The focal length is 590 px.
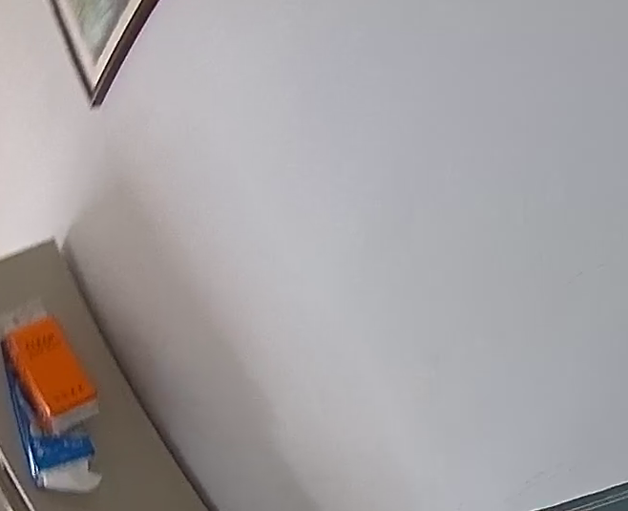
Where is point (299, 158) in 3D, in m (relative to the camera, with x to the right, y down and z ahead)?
(-0.028, -0.147, 0.890)

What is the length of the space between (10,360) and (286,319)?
70.2cm

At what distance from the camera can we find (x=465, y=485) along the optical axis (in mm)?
819

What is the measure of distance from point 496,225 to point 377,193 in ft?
0.590

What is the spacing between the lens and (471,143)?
0.721 metres

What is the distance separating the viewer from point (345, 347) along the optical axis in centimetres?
90.6

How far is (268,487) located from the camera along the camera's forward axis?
1113 millimetres

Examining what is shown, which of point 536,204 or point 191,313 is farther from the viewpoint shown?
point 191,313

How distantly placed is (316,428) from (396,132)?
0.514m

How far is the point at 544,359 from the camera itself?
0.706m

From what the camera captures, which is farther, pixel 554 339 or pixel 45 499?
pixel 45 499

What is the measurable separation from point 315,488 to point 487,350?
465mm

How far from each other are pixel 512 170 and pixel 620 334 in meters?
0.245

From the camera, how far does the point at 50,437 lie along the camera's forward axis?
3.702 feet

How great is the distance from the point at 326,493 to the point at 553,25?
0.846 m

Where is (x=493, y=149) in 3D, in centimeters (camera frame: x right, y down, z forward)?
(21.4, -13.7, 70.3)

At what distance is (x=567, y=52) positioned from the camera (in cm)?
62.7

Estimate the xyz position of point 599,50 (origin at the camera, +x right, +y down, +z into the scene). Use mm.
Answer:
(307, -257, 603)

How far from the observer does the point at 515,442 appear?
75.4 centimetres

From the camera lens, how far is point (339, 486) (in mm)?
985

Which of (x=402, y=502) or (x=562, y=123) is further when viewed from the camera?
(x=402, y=502)
